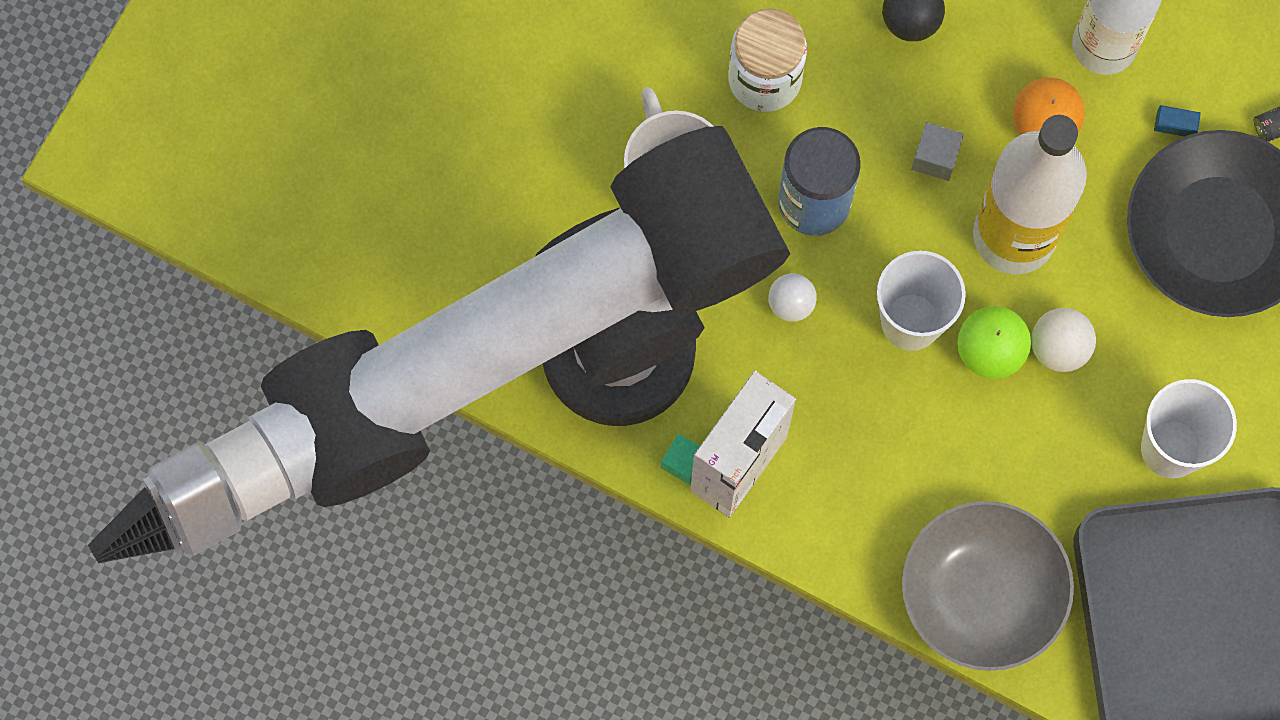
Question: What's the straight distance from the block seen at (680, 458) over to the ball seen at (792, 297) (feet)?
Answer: About 0.6 ft.

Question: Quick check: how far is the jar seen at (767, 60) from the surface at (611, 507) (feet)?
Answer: About 3.4 ft.

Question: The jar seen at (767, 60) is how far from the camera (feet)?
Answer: About 9.2 ft.

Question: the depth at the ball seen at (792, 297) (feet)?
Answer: About 9.2 ft.

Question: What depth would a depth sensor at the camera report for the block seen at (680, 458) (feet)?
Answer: About 9.2 ft.

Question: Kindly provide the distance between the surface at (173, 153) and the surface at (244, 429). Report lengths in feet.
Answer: About 1.2 ft.

